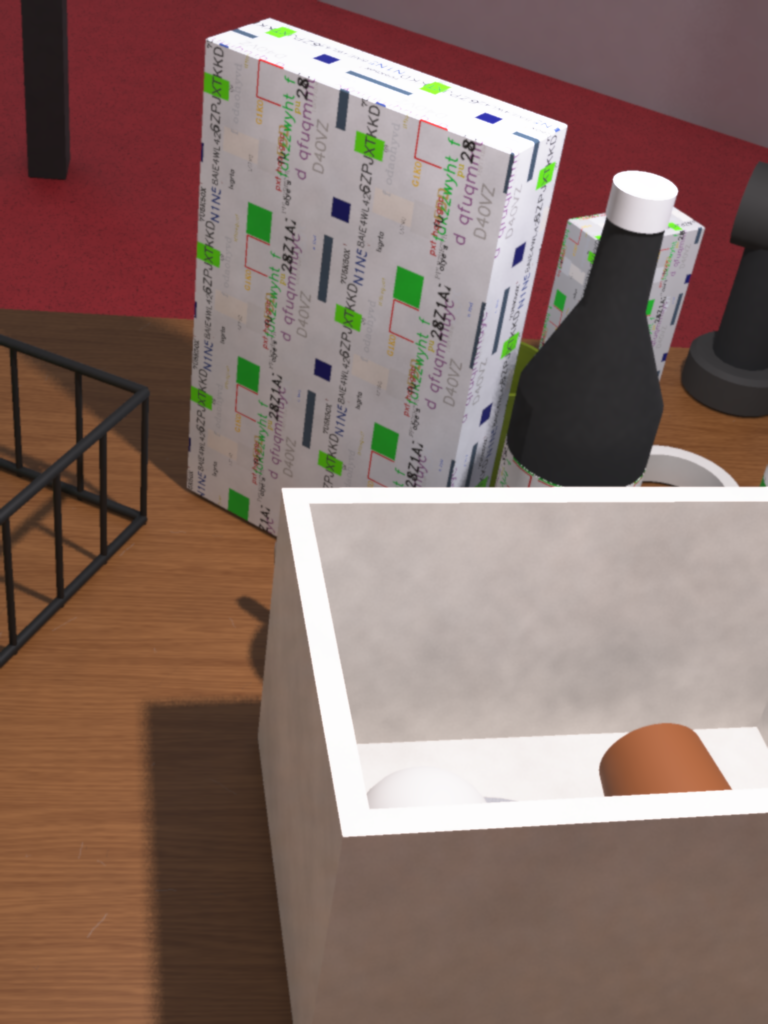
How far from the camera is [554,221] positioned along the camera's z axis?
9.972ft

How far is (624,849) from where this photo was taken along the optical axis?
49.7 cm

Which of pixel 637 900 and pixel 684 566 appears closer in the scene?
pixel 637 900

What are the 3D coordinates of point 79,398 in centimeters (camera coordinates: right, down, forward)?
(-18.7, -7.0, 81.6)

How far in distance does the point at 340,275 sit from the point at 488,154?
12.2 cm

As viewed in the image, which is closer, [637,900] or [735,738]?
[637,900]

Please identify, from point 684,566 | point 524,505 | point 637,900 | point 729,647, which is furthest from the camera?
point 729,647

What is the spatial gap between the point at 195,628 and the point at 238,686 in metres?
0.053

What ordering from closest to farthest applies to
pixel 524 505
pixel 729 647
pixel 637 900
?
pixel 637 900 → pixel 524 505 → pixel 729 647

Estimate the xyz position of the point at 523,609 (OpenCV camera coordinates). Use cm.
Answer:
(7.1, 5.0, 67.7)

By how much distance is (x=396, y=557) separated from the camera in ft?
2.102

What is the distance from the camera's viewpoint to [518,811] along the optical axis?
0.483 meters

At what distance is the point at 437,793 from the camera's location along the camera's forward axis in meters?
0.571

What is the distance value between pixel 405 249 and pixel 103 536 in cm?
26.2

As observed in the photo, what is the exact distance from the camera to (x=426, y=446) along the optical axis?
747 mm

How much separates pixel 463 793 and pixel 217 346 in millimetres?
346

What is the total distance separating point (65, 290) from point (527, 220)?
6.511 ft

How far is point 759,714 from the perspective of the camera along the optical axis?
763 mm

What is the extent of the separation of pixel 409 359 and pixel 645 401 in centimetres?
13.5

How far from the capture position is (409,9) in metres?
3.938

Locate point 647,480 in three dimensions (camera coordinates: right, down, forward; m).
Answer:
(0.190, -0.023, 0.958)

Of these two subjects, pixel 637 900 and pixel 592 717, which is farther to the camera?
pixel 592 717

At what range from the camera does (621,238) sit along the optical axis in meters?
0.621
